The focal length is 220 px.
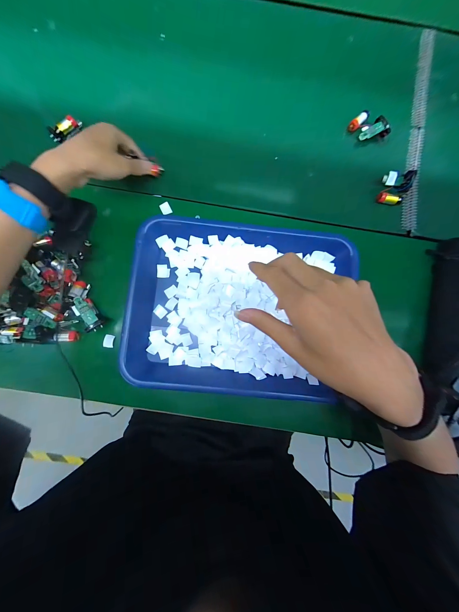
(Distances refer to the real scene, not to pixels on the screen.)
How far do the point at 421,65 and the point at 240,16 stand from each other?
1.128 ft

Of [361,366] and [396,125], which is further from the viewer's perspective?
[396,125]

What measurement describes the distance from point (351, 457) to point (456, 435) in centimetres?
20.3

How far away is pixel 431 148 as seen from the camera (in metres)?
0.670

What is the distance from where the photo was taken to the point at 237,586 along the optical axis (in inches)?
10.42

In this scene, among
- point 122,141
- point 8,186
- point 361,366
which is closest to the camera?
point 361,366

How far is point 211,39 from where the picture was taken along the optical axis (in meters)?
0.414

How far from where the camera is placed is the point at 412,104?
1.285 feet

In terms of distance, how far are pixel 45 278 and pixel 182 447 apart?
0.330 metres

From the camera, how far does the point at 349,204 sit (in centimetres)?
41.1

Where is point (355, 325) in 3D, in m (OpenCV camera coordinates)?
(0.092, 0.014, 0.158)

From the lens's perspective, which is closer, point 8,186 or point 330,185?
point 8,186

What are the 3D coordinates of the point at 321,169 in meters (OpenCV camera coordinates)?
(0.186, -0.276, 0.436)

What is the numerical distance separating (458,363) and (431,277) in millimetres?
147

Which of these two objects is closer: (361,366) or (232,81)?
(361,366)

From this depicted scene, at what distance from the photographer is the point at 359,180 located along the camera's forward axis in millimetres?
389

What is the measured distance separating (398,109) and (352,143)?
102 mm

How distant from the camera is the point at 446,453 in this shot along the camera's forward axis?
0.237 metres

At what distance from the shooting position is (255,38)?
1.366 feet

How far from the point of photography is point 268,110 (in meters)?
0.454

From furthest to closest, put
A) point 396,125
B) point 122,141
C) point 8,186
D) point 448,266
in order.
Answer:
point 396,125 → point 448,266 → point 122,141 → point 8,186

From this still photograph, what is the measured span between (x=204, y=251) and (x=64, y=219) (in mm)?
182

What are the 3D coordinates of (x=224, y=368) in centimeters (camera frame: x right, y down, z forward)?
(-0.7, 9.6, 33.2)
